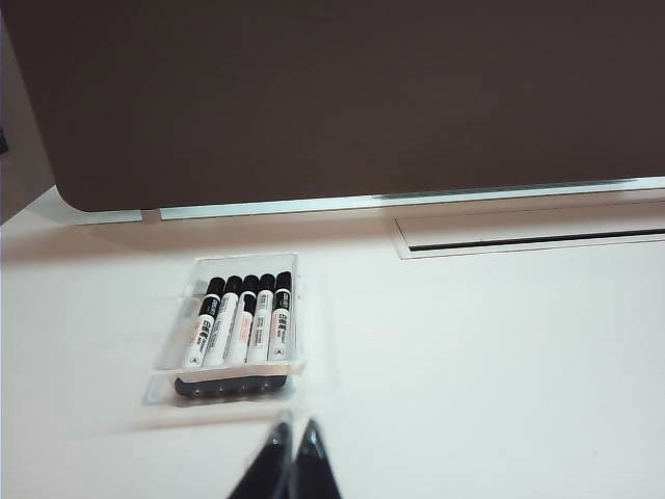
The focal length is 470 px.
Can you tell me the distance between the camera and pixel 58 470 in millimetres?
283

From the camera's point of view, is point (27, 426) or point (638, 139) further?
point (638, 139)

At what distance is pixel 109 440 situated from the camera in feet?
0.990

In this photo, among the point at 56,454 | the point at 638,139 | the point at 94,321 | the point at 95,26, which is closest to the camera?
the point at 56,454

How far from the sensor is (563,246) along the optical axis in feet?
1.706

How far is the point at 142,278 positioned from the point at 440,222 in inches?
13.72

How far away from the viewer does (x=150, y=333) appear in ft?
1.324

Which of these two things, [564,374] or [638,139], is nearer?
[564,374]

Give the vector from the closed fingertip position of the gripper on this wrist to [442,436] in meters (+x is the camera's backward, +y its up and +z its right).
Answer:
(-0.200, -0.078, 0.072)

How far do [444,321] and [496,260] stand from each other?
5.18 inches

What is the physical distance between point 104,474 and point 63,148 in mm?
411

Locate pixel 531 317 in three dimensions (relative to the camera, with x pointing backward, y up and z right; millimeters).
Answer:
(-404, -57, 162)

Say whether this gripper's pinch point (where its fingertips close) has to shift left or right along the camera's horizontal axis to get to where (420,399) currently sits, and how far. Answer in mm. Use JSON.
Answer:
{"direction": "right", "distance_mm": 63}

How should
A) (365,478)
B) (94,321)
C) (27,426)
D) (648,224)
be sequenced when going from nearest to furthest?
(365,478), (27,426), (94,321), (648,224)

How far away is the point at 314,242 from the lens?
1.808 ft

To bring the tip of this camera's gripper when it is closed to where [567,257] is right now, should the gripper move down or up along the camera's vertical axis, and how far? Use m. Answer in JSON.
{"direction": "up", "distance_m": 0.031}

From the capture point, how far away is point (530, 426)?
29.9 centimetres

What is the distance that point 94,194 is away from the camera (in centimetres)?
58.3

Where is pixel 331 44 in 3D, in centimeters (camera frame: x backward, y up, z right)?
(-51.9, 22.7, -1.0)

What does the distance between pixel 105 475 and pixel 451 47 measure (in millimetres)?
515

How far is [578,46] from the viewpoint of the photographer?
1.797 feet

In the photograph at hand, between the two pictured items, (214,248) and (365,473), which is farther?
(214,248)

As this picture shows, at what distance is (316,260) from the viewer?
51.3 centimetres

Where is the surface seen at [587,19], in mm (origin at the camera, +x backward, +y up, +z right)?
(-533, 261, 277)

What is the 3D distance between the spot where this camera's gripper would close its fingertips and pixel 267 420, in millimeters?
233

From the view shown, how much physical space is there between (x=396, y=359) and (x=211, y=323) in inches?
5.99

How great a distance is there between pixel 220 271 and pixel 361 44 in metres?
0.291
